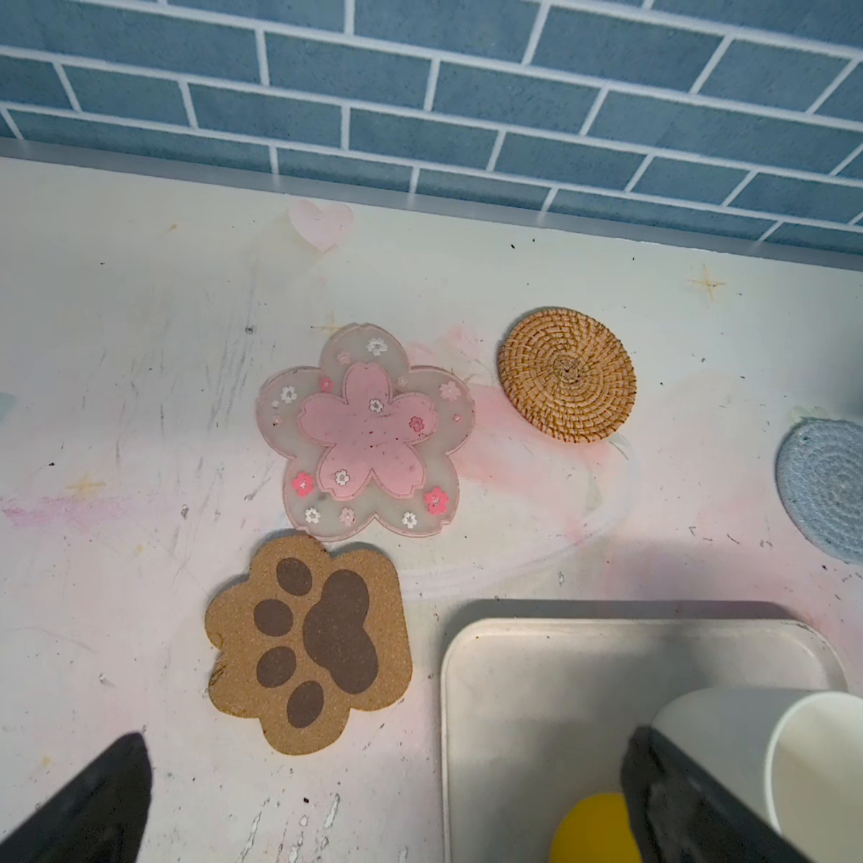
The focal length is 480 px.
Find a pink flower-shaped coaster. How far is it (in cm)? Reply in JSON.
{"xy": [367, 421], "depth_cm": 34.7}
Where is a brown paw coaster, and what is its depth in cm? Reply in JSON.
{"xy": [304, 627], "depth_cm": 30.0}
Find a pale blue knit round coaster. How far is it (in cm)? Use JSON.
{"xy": [841, 477], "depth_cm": 37.9}
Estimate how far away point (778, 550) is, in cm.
36.0
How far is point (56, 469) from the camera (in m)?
0.312
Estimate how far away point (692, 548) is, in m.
0.350
